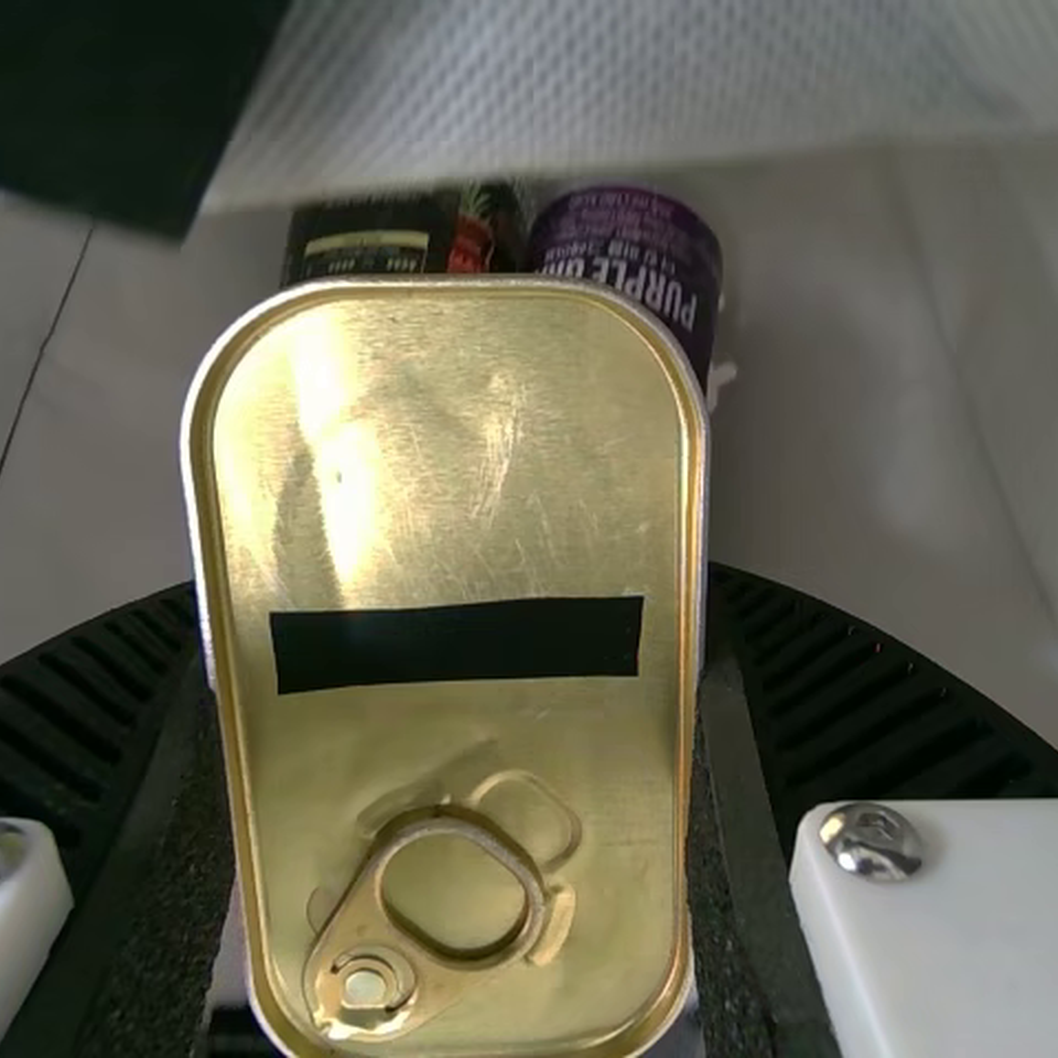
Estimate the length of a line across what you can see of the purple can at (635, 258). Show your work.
True size ≈ 5.4 cm
Endpoints: (553, 201), (718, 316)
Size in the image = √((718 - 553)² + (316 - 201)²) = 201 px
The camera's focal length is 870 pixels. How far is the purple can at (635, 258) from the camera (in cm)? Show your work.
Depth = focal length × true size / size in the image = 870 × 5.4 / 201 = 23.4 cm
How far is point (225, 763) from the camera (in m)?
0.09
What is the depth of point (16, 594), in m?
0.19
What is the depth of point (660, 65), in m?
0.07
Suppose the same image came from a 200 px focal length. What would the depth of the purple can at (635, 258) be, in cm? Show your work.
Depth = focal length × true size / size in the image = 200 × 5.4 / 201 = 5.4 cm
